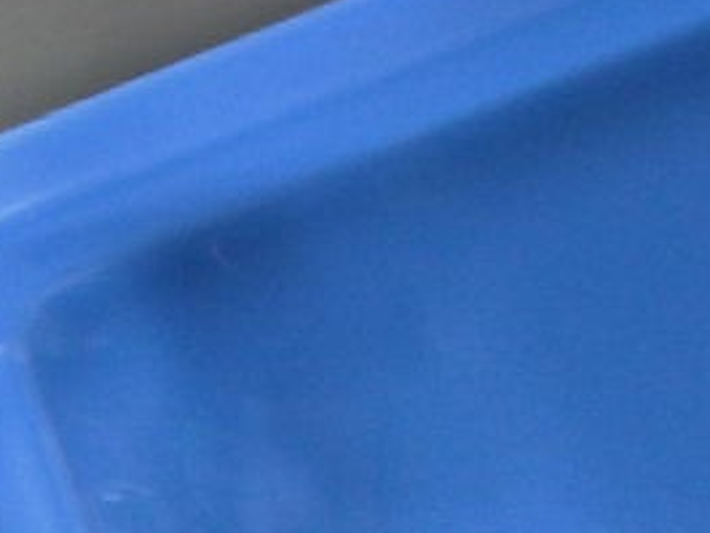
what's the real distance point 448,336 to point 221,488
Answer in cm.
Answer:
5.0 cm
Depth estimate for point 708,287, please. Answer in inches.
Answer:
9.0 in
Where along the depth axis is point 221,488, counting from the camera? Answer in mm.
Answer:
226 mm
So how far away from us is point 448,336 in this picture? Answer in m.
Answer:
0.227 m
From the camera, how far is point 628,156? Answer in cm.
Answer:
22.7 cm
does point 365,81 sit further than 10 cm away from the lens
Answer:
yes
